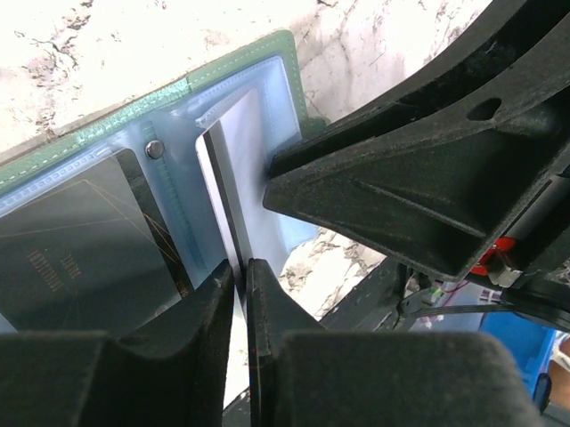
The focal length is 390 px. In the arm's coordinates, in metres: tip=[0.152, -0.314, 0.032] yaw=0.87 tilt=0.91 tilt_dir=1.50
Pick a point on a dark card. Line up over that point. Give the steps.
Dark card: pixel (74, 266)
Spot straight below the gripper: (215, 253)
Gap right in the picture: about -0.054 m
Gap up in the picture: about 0.016 m, ignoring height (the point only appears below the landing spot because of the viewpoint)
Picture right, in the arm's axes = (cos(yaw), sin(yaw)) = (cos(0.87), sin(0.87)) = (0.645, 0.764)
Picture up, in the arm's axes = (-sin(yaw), cos(yaw)) = (-0.764, 0.645)
Move = gap right * picture right + gap up * picture up = -0.054 * (0.645, 0.764) + 0.016 * (-0.764, 0.645) = (-0.047, -0.031) m
Goal = tip + move = (0.152, -0.314) + (-0.047, -0.031) = (0.105, -0.345) m
Distance to move = sqrt((-0.047)^2 + (-0.031)^2) = 0.056 m
Lined up before the move (within 0.02 m)? 0.056 >= 0.02, so no
